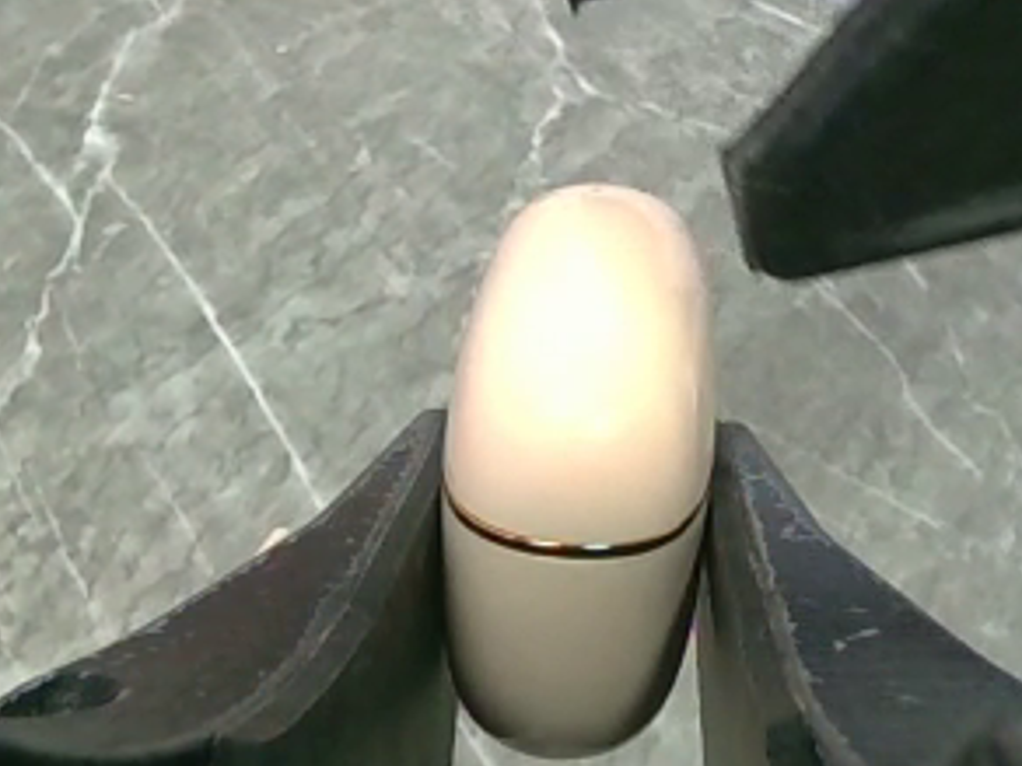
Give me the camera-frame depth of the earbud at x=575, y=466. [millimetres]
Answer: 105 millimetres
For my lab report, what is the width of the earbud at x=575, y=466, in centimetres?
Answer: 2.1 centimetres
